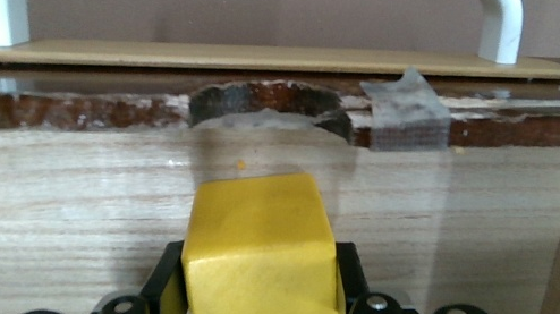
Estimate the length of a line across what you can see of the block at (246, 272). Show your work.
Real size: about 4.9 cm
Edges: (186, 278), (335, 265)
Size in pixels = sqrt((335 - 186)^2 + (278 - 265)^2) = 150 px
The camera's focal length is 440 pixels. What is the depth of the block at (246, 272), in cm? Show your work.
Distance from the camera = focal length * real size / size in pixels = 440 * 4.9 / 150 = 14.4 cm
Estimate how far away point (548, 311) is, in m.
0.217
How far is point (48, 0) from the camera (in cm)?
26.2
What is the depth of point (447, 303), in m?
0.213
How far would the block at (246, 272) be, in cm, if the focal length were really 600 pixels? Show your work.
Distance from the camera = focal length * real size / size in pixels = 600 * 4.9 / 150 = 19.6 cm
